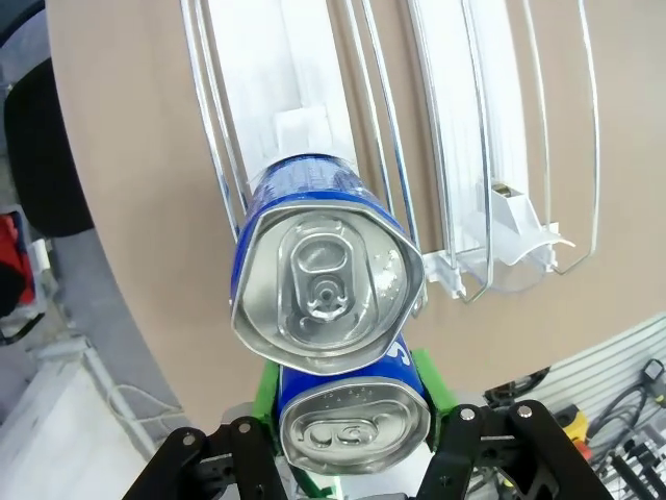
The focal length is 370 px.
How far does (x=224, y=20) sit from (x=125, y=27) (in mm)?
65

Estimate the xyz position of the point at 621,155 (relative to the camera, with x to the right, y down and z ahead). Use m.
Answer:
(0.236, -0.096, 0.244)

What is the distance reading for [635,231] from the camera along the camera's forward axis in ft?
0.908

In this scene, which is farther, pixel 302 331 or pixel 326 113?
pixel 326 113

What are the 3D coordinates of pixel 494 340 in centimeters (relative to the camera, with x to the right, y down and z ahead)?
(13.2, 6.0, 29.9)

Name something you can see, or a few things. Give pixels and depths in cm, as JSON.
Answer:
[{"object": "dispenser rails", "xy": [468, 155], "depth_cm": 22.4}]

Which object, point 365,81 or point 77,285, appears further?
point 77,285

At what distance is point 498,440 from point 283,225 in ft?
0.283

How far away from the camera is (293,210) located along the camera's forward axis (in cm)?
8.8

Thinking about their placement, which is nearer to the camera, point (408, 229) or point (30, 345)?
point (408, 229)

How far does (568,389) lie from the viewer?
1.829 feet

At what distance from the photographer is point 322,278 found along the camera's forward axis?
9.6 cm

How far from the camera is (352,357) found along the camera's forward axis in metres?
0.107

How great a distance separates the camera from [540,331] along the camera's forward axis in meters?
0.305

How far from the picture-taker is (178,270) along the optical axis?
23.7cm

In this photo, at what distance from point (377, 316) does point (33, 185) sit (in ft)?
2.900

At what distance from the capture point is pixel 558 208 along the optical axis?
0.839ft

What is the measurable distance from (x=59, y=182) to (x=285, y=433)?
32.21 inches
